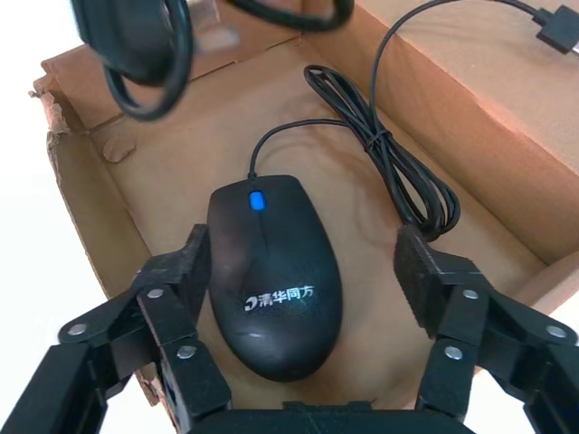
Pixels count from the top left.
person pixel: Not in the image
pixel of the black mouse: (270, 272)
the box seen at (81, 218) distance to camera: 17 centimetres
